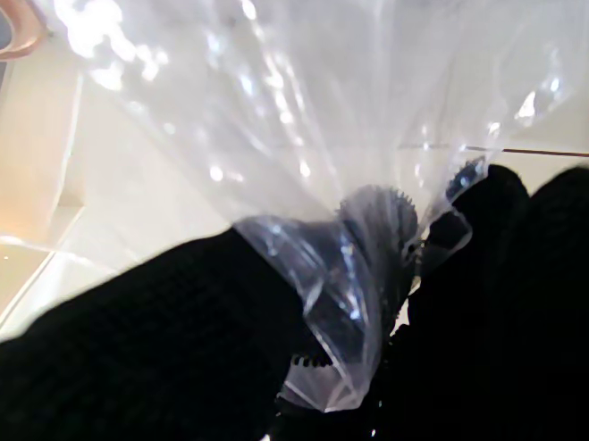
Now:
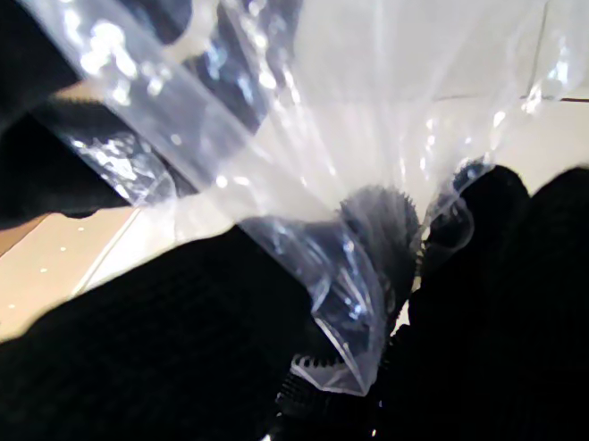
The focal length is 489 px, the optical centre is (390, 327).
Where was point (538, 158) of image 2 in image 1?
hidden
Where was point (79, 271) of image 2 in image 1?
out of view
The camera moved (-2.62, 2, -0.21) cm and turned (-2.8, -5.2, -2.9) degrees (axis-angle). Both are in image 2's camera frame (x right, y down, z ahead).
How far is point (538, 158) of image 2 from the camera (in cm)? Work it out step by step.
Match in image 1: hidden, so can't triangulate
Depth ≈ 37.3 cm
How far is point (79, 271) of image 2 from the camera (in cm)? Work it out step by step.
Match in image 1: out of view, so can't triangulate
Depth ≈ 53.0 cm
